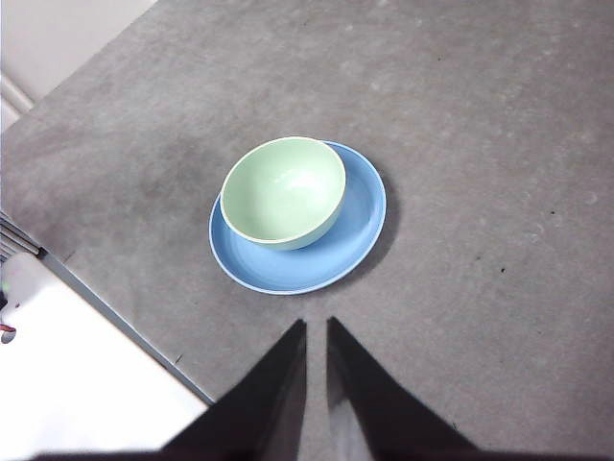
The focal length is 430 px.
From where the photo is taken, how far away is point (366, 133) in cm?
53.1

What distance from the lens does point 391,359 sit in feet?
1.276

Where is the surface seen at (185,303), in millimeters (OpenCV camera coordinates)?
(-140, 81, 469)

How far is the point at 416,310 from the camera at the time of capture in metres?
0.405

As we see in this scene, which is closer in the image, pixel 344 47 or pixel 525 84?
pixel 525 84

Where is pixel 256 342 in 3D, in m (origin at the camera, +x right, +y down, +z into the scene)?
(-0.057, 0.112, 0.428)

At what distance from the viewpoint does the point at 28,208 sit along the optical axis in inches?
23.60

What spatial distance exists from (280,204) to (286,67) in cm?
24.5

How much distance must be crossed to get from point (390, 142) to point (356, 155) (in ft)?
0.181

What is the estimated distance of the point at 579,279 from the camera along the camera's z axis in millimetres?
388

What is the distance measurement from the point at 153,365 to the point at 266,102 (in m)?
0.365

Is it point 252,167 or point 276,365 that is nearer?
point 276,365

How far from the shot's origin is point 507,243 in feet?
1.374

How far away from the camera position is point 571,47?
0.524 metres

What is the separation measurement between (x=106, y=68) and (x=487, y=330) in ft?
2.326

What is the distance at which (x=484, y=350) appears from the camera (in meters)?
0.376

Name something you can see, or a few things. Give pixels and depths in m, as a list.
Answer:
- bowl (283, 190): 0.497 m

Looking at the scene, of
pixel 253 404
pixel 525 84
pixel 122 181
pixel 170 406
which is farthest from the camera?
pixel 122 181
